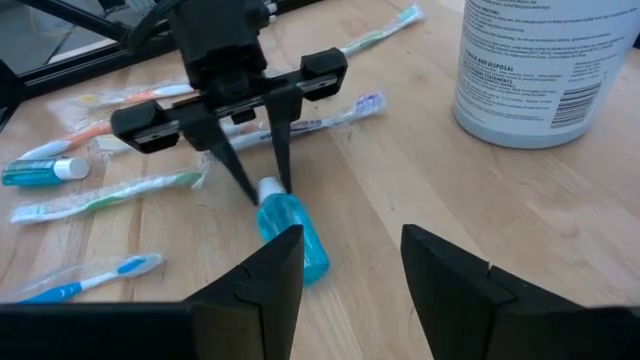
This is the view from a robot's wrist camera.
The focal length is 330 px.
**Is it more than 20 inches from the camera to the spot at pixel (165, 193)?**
no

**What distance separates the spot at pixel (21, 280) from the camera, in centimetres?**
26.3 centimetres

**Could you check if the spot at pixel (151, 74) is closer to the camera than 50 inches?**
yes

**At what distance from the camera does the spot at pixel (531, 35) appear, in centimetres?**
19.9 centimetres

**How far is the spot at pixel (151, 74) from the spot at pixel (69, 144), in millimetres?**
170 millimetres

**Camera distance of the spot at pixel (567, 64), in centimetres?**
20.8 centimetres

